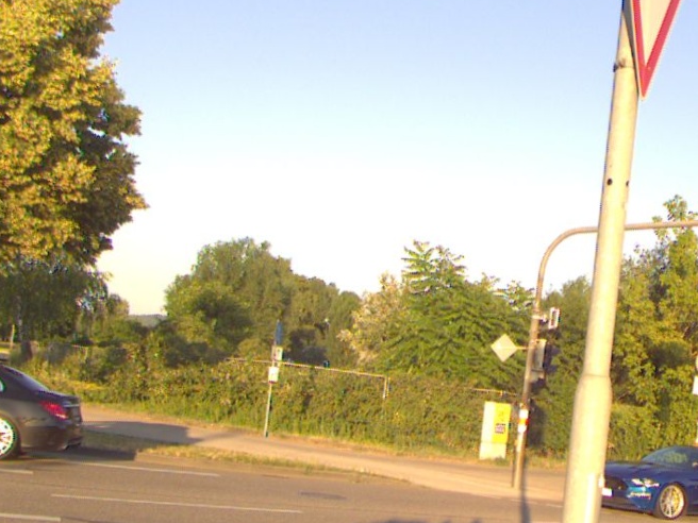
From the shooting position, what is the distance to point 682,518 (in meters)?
18.1

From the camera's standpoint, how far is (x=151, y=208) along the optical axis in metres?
23.7

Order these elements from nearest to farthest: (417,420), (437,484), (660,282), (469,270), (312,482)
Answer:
(312,482), (437,484), (417,420), (469,270), (660,282)

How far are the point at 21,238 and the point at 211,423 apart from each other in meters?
8.34

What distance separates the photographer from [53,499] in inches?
480

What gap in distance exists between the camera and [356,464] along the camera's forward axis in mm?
22774

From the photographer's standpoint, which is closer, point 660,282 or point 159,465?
point 159,465

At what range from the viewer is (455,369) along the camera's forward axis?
3111 centimetres

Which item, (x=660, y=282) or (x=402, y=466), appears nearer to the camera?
(x=402, y=466)

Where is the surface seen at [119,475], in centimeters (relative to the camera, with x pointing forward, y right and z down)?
(1579, -338, 309)

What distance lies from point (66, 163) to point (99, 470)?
250 inches

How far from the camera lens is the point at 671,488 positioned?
18042mm

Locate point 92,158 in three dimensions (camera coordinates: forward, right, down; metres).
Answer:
(22.64, -5.18, -1.95)

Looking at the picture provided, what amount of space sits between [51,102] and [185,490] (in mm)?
8059

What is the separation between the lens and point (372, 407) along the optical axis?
29926 millimetres

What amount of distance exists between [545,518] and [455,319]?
48.9ft

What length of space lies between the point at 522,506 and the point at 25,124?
10725mm

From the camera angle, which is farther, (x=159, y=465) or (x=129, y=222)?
(x=129, y=222)

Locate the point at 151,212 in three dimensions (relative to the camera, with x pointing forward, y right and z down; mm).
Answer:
(23804, -4237, -966)

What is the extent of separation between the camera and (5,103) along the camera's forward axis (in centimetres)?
1961

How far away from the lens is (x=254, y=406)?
1233 inches

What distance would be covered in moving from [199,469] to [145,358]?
1656cm

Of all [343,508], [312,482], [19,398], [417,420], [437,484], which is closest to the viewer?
[343,508]
